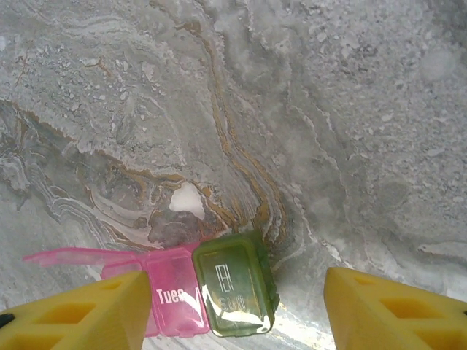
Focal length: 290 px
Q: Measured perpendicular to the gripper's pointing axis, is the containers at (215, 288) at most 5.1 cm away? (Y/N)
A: Y.
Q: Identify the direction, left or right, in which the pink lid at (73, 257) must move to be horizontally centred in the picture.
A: Right.
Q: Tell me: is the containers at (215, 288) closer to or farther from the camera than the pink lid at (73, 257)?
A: Closer.
